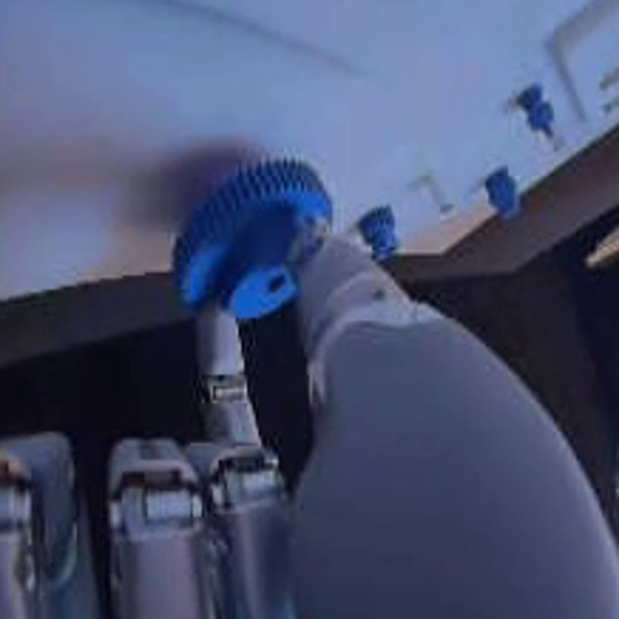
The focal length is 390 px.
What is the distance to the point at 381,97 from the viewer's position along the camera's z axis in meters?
0.135

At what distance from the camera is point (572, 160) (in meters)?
0.271

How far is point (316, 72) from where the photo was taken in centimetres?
11.2

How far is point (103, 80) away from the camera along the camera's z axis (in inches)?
3.20

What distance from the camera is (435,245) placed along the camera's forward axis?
33.6 cm

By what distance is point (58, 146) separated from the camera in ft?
0.292

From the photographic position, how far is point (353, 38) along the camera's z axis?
10.3 cm

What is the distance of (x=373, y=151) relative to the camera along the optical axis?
6.58 inches

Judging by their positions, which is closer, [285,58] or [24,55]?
[24,55]

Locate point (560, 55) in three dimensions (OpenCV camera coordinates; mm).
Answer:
(107, -94, 136)

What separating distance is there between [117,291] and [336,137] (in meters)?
0.115

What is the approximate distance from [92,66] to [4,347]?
0.137 meters

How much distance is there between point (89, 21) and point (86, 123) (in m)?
0.027

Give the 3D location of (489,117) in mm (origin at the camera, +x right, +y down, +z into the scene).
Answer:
(89, -81, 175)

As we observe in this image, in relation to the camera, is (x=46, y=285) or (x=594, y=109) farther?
(x=594, y=109)

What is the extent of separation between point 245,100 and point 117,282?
9.8 cm

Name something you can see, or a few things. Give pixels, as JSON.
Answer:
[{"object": "gear", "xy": [248, 225]}]
